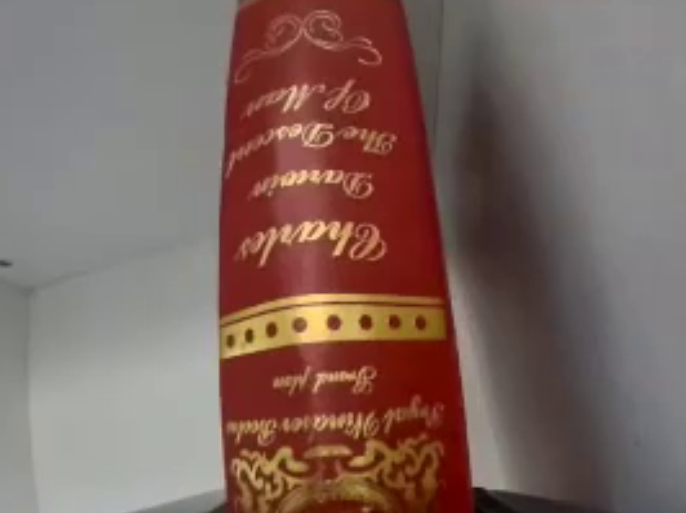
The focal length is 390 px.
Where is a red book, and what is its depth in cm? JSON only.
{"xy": [346, 465], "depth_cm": 6.4}
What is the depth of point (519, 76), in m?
0.097
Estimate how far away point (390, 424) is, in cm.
6.7
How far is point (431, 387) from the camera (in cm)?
7.3
